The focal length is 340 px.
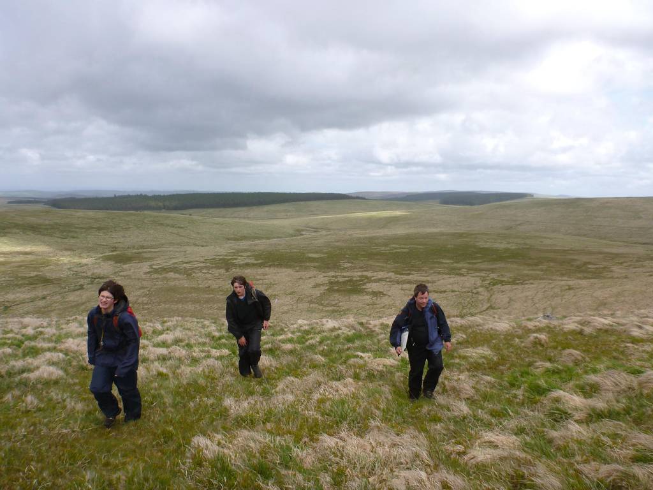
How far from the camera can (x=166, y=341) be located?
14516mm

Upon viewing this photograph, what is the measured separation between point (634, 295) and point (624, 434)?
28417 millimetres

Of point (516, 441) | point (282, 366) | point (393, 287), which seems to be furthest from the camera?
point (393, 287)

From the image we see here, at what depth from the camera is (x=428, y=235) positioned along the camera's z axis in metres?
75.1

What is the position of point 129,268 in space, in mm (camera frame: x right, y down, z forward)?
(-27312, 3231, 47750)

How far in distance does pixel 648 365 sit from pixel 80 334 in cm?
2086

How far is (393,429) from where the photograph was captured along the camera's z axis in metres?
6.20

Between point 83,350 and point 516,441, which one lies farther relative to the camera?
point 83,350

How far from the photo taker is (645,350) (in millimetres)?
10070

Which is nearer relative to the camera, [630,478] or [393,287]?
[630,478]

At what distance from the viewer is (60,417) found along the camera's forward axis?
671 centimetres

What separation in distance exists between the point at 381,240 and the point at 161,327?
55.1 metres

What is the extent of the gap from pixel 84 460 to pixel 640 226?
105185 mm

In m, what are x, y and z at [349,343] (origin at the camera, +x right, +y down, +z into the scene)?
(0.94, 4.08, 14.24)

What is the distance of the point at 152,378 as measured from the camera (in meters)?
9.41

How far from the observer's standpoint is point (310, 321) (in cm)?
2128

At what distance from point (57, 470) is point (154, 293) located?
33.3 meters

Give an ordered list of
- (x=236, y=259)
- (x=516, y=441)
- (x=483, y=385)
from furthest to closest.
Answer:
(x=236, y=259) → (x=483, y=385) → (x=516, y=441)

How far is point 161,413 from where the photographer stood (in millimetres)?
7172

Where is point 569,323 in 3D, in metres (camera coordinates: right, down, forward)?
(10.62, 3.42, 15.05)

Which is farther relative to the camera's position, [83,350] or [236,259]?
[236,259]

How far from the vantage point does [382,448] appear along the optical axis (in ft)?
17.3

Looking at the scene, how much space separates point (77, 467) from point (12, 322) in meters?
20.5
